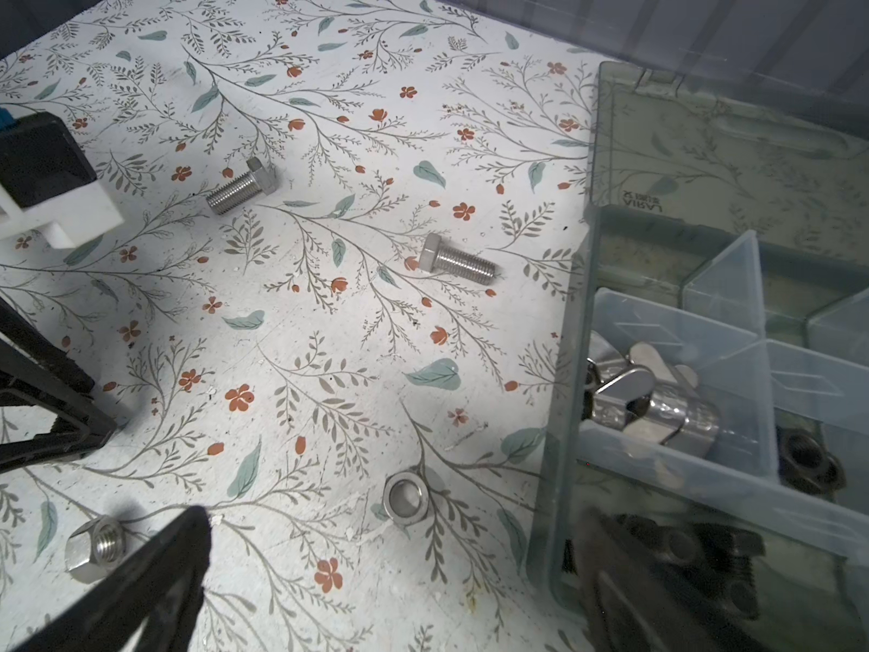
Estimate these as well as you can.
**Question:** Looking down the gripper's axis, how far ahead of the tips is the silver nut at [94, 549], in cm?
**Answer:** 4.8 centimetres forward.

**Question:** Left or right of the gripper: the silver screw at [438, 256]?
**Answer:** It's right for the silver screw at [438, 256].

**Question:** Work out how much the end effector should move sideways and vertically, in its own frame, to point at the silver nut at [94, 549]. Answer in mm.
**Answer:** Go 140 millimetres left and 83 millimetres down.

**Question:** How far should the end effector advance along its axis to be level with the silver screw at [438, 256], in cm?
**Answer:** I'd say 17.3 centimetres.

